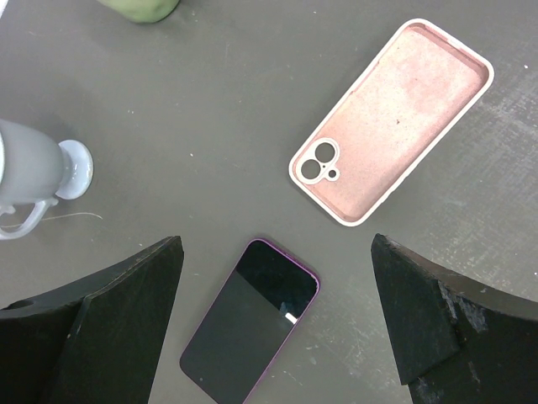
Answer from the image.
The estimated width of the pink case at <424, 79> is 7.6cm.
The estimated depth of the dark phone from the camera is 27.6cm.
